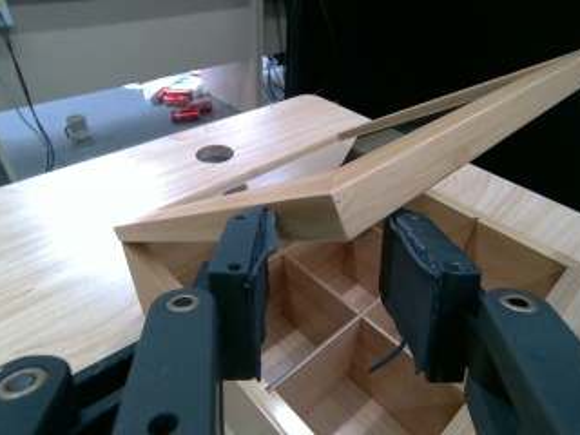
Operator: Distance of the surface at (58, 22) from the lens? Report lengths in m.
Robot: The camera is separated from the surface at (58, 22) by 1.358 m.
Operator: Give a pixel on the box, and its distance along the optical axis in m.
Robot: (524, 263), 0.286 m
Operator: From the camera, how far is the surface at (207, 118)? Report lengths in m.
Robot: Seen from the camera, the surface at (207, 118) lies at a depth of 2.155 m.
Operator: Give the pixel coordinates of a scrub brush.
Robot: I can't see the scrub brush here.
